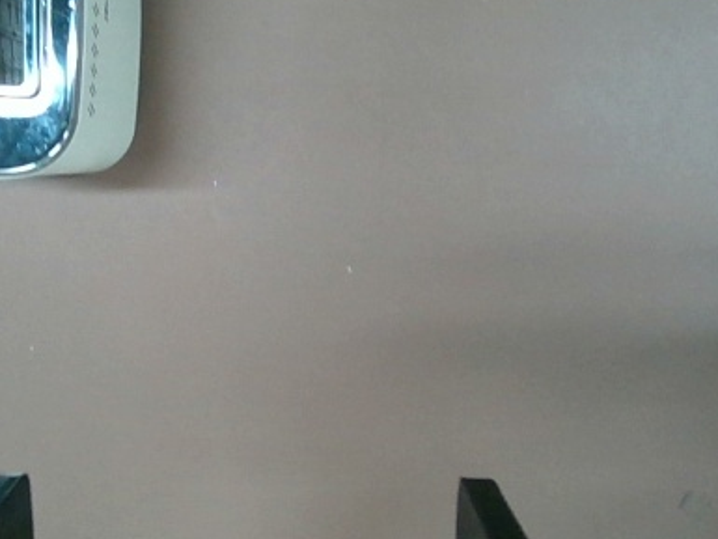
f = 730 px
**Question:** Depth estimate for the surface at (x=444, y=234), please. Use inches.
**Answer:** about 25.3 in

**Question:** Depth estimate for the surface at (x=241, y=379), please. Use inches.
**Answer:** about 25.7 in

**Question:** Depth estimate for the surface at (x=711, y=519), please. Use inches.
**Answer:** about 27.3 in

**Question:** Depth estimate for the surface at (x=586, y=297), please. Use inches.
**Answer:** about 25.9 in

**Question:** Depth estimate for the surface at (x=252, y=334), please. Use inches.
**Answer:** about 25.4 in

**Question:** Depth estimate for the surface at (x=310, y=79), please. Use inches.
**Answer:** about 24.3 in

